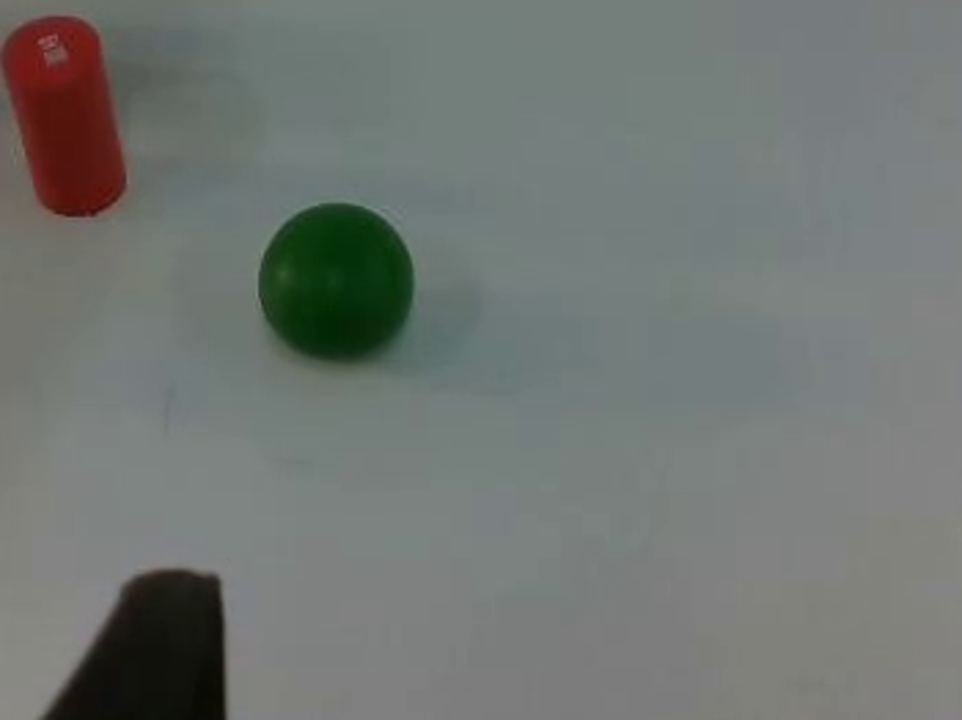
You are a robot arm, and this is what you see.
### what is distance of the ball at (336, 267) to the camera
Approximately 44.5 centimeters

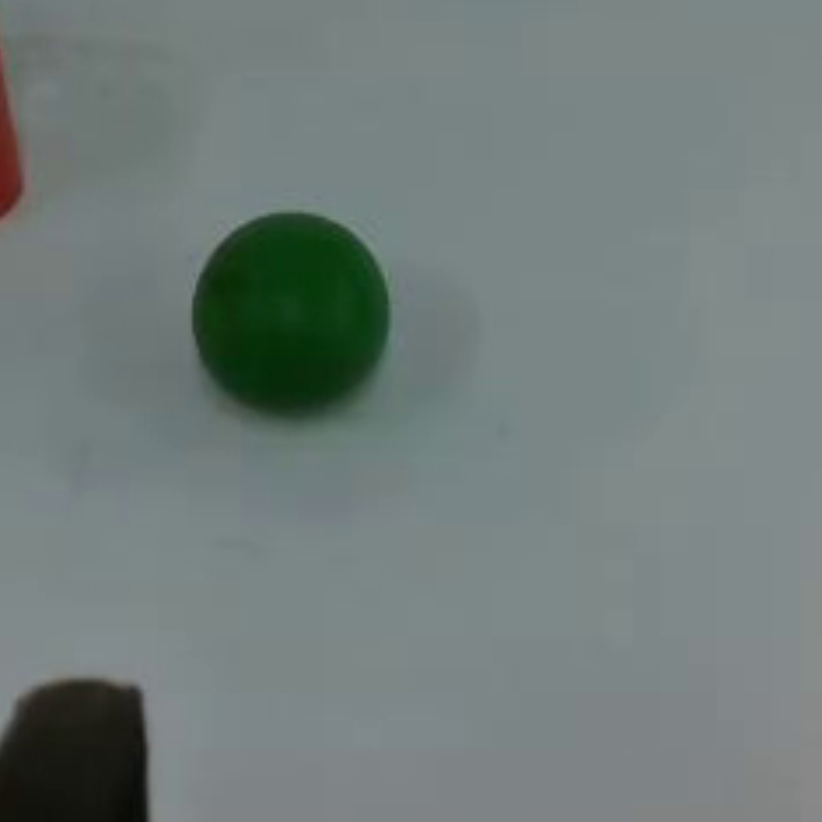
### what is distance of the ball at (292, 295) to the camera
Approximately 44.4 centimeters

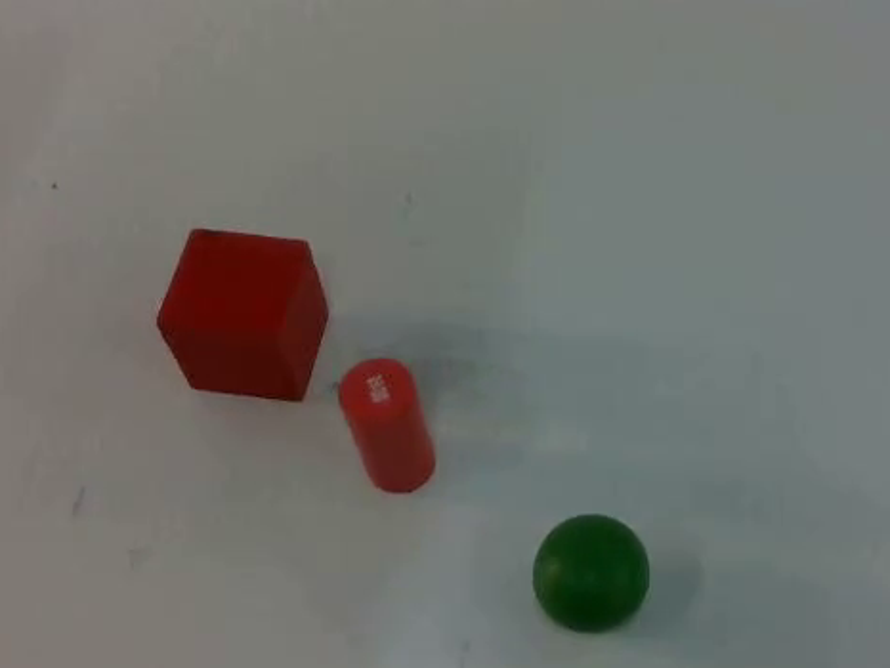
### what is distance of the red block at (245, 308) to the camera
Approximately 45.2 centimeters

